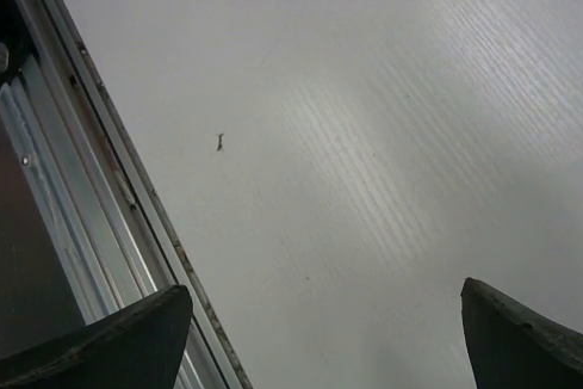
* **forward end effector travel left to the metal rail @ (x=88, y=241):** 16.5 centimetres
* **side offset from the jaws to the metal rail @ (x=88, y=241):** 20.5 centimetres to the left
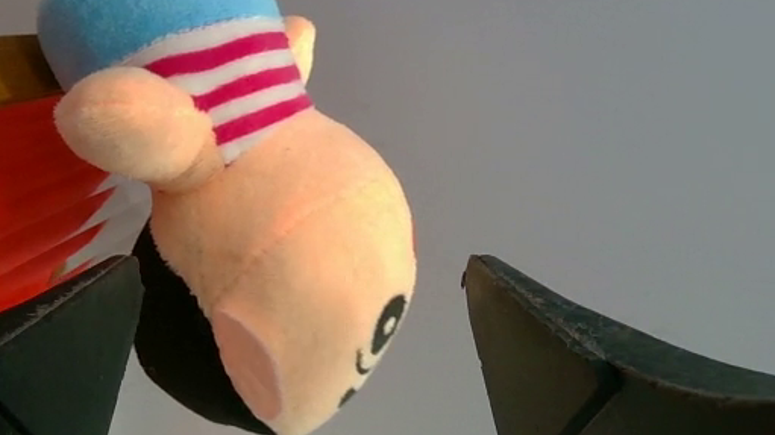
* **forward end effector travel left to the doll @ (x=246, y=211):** 2.0 centimetres
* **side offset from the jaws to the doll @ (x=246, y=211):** 1.6 centimetres to the left
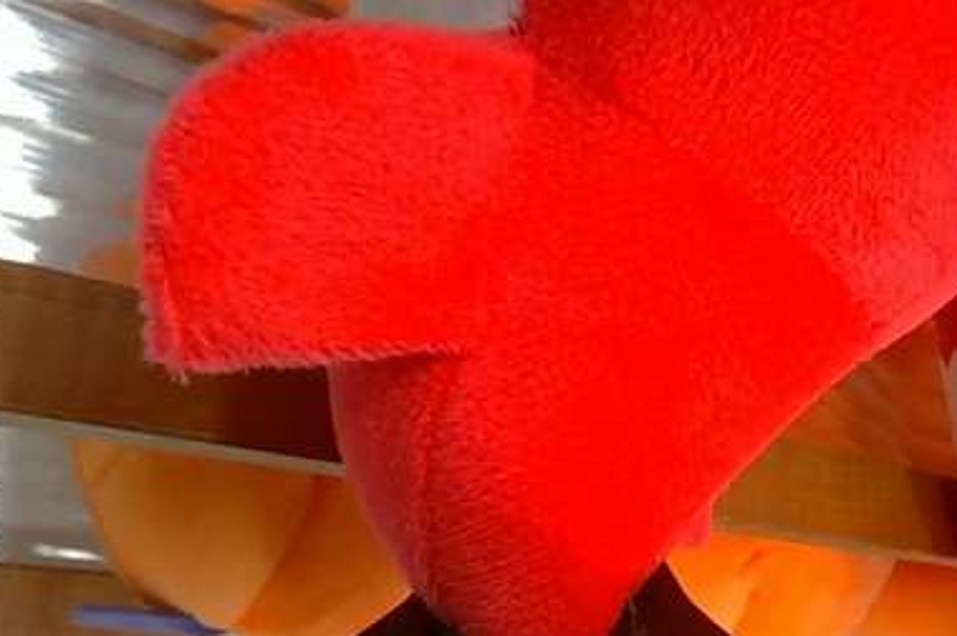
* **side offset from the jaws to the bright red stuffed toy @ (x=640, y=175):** 1.0 centimetres to the right
